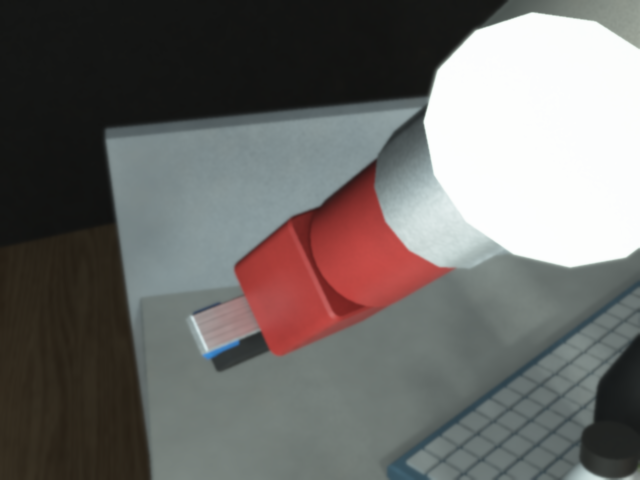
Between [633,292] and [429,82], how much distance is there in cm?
217.4

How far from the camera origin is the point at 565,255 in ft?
0.89

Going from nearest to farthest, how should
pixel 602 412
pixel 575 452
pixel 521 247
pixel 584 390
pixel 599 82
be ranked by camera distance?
1. pixel 599 82
2. pixel 521 247
3. pixel 602 412
4. pixel 575 452
5. pixel 584 390

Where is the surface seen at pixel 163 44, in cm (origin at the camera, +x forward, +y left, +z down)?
(275.7, 37.3, -46.6)

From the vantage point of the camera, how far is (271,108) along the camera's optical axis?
2948 millimetres

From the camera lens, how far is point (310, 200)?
3.272 ft

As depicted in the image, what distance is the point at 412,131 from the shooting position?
31.8 cm

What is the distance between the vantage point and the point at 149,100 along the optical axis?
2811 millimetres

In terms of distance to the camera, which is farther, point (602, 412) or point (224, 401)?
point (224, 401)

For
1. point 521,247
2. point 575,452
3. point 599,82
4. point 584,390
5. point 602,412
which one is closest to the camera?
point 599,82

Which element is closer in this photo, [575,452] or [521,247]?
[521,247]

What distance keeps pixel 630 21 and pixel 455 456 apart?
0.59m

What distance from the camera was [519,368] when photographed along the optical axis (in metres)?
0.91

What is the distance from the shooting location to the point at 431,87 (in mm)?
3102

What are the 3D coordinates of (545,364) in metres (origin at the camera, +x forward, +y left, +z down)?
(0.888, -0.173, 0.096)

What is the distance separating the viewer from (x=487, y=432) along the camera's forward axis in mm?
822

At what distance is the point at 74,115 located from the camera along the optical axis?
9.044 feet

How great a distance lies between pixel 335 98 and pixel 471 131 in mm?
2761

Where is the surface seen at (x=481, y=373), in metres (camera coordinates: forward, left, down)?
(0.908, -0.127, 0.105)

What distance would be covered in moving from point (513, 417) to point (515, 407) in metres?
0.01

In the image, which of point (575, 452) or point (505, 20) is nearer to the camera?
point (505, 20)

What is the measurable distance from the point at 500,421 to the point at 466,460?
5.0cm

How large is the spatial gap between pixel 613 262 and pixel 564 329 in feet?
0.39
